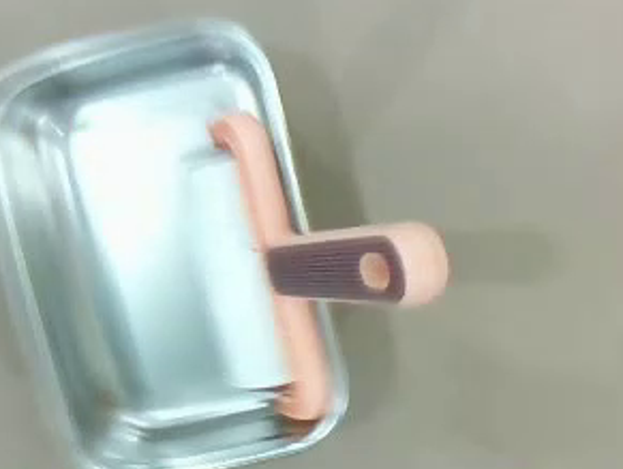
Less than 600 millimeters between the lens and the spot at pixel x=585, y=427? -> Yes
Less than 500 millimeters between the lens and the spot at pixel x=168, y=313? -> Yes
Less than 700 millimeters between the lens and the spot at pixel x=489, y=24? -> Yes
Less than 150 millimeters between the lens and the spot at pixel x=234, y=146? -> No
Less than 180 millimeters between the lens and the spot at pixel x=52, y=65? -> No
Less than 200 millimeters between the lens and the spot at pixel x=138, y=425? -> No
